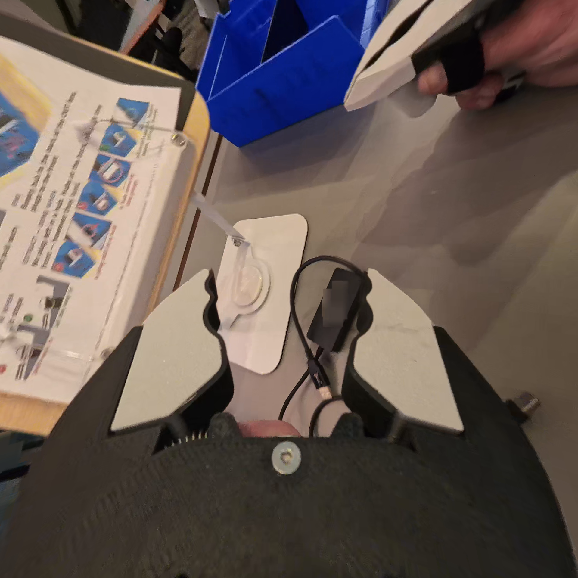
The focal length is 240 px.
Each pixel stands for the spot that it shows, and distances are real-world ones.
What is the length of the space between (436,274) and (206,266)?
14.62 inches

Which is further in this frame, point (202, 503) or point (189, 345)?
point (189, 345)

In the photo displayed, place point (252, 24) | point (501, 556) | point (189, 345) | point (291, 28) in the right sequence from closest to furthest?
point (501, 556) < point (189, 345) < point (291, 28) < point (252, 24)

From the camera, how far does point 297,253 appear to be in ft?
1.077

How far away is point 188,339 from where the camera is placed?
8.1cm

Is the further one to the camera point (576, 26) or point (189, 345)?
point (576, 26)

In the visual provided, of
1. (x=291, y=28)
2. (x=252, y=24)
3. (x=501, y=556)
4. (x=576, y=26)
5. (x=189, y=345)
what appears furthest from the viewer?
(x=252, y=24)

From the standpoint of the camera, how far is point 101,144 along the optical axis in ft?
0.715

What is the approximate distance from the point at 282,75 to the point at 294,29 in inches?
6.38

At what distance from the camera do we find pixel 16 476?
3.984ft

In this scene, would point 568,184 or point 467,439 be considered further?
point 568,184

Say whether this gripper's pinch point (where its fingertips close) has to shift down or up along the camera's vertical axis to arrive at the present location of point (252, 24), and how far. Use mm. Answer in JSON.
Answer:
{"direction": "up", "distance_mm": 466}

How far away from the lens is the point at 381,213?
0.275m

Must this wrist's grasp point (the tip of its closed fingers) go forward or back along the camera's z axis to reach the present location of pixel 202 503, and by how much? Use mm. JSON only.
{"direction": "back", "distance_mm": 100}

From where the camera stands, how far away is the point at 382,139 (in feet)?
0.973

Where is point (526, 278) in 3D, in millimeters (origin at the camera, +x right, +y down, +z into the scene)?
(188, -9, 192)

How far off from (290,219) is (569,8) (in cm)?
27.2

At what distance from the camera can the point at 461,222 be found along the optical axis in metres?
0.227

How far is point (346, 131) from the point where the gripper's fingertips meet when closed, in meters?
0.291

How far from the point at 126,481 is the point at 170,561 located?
0.052ft

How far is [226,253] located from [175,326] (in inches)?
13.73

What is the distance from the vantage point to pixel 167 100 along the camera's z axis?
214mm

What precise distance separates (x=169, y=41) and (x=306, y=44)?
296.6 cm

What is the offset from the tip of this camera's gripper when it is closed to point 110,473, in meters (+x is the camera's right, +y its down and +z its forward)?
(-0.037, 0.048, -0.093)

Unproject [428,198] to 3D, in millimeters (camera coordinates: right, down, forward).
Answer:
(143, -93, 249)

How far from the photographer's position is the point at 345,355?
0.858 ft

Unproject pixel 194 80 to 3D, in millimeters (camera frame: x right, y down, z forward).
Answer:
(-794, -1746, 2028)
